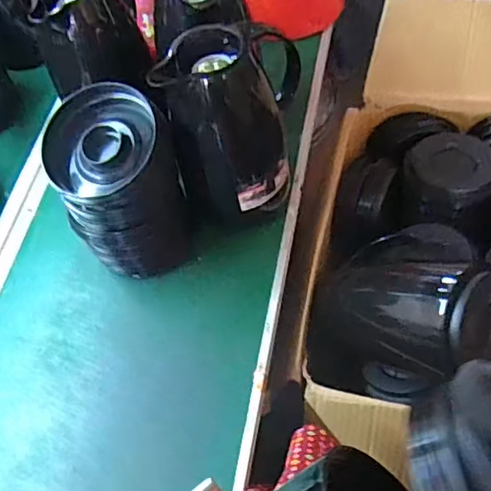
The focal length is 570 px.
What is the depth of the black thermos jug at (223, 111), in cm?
61.2
